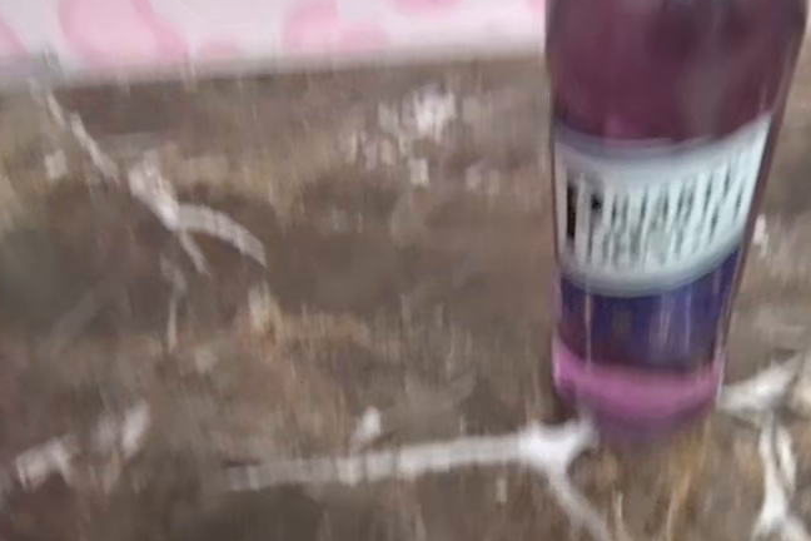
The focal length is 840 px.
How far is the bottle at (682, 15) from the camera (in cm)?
16.2
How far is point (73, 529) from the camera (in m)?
0.253
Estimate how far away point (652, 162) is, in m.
0.172
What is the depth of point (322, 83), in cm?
37.5
